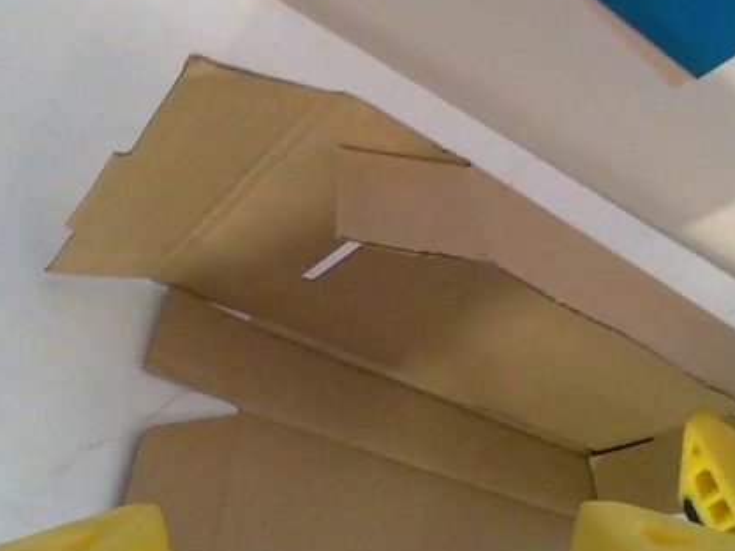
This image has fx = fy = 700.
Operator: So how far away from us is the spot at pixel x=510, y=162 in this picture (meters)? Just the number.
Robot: 0.578
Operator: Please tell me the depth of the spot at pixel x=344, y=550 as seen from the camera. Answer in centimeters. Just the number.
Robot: 34.2
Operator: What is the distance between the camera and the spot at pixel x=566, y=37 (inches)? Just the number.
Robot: 20.5
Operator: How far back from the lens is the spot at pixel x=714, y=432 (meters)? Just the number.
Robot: 0.293
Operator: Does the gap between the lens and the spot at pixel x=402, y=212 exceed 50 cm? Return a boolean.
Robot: False
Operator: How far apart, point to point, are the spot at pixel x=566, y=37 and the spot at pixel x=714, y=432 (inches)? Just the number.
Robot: 13.2
